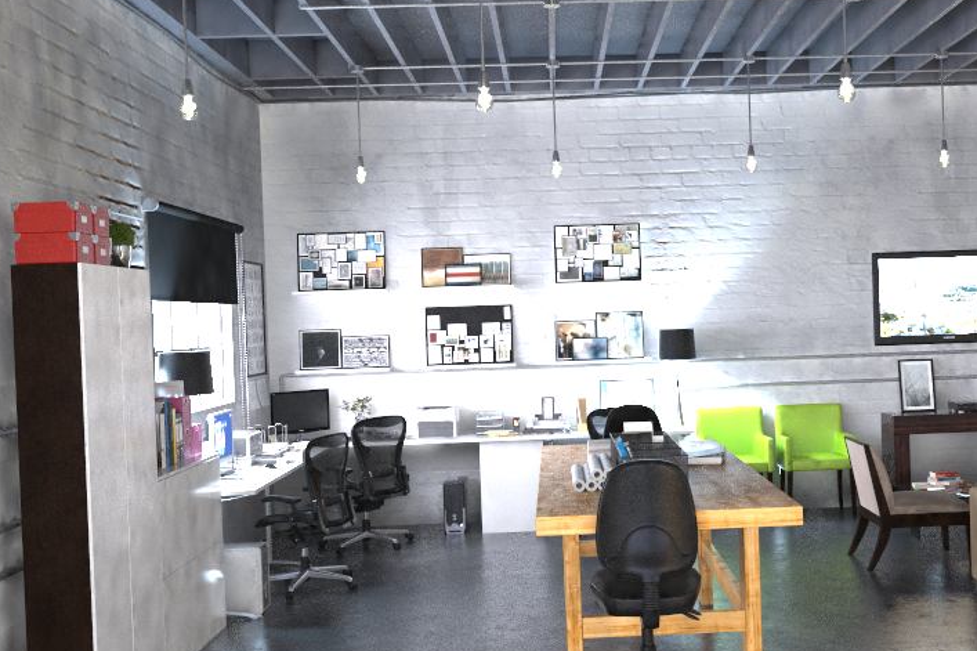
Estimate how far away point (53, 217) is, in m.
5.184
